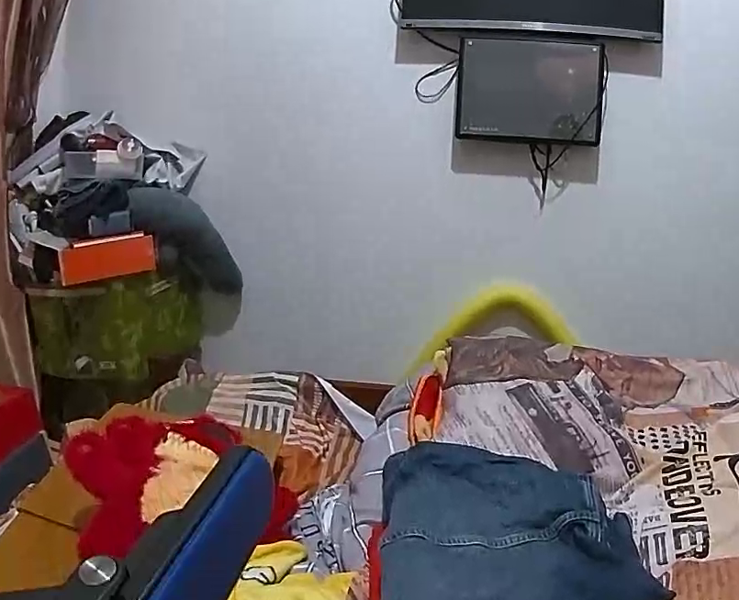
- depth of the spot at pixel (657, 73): 1.37 metres
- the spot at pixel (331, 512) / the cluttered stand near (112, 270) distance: 0.99 metres
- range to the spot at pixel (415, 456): 0.61 metres
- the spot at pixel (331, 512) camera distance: 0.73 metres
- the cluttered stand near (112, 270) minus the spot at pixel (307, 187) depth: -0.32 metres
